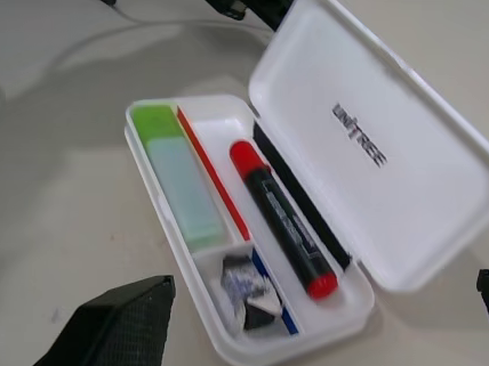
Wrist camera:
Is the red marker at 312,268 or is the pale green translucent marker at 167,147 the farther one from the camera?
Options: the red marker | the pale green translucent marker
the pale green translucent marker

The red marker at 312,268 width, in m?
0.017 m.

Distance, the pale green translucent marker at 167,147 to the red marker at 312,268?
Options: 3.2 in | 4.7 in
4.7 in

